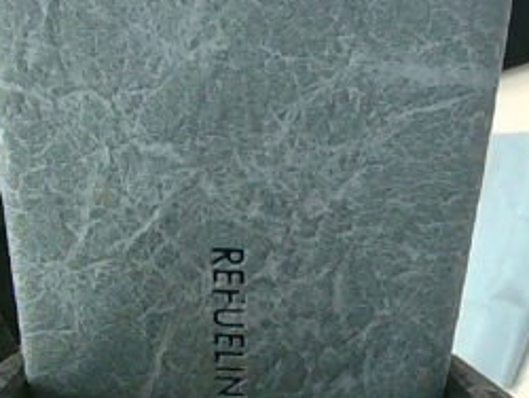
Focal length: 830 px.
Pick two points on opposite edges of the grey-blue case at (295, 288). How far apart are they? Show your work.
Physical size ≈ 6.2 cm
Edges: (15, 275), (459, 297)
Apparent size = √((459 − 15)² + (297 − 275)²) = 445 px
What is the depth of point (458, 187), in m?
0.11
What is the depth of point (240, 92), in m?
0.10
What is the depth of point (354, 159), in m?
0.10
